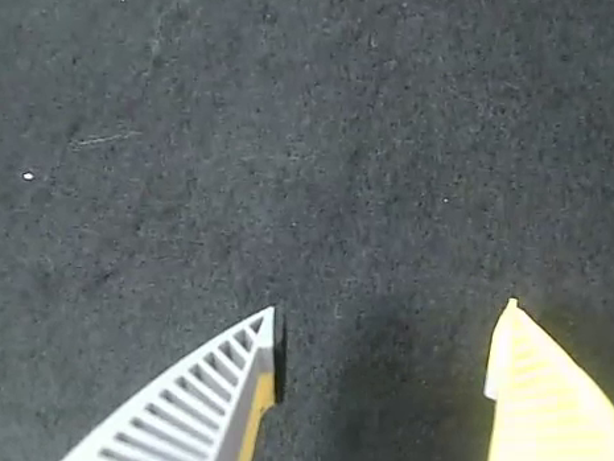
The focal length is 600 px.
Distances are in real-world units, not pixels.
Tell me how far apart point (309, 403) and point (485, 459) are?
43 millimetres

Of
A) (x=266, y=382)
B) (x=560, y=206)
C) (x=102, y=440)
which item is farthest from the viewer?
(x=560, y=206)

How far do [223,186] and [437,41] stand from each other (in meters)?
0.07

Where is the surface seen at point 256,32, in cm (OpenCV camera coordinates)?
(-1.4, -5.7, 17.2)

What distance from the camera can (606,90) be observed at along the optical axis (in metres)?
0.15

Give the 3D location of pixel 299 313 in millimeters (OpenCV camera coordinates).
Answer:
(-2, 21, 152)

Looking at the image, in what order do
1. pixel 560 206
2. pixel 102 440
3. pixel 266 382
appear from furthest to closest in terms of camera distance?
pixel 560 206 > pixel 266 382 > pixel 102 440

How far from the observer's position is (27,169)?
172 mm

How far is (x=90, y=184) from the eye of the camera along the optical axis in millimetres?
168

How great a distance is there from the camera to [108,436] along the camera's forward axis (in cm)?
8.9

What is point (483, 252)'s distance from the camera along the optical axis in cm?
14.9

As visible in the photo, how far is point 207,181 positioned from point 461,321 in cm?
7.6

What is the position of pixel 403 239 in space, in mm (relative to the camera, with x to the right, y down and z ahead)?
(25, 2, 153)

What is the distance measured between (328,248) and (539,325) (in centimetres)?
5.4

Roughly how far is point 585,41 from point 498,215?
53mm

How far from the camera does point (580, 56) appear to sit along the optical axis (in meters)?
0.16

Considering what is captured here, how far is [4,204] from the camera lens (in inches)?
6.70

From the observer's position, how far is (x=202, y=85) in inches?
6.72

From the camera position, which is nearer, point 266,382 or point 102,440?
point 102,440

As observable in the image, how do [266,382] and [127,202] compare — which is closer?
[266,382]

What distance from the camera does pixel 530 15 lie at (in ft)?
0.53

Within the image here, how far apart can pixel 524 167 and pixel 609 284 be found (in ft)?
0.11
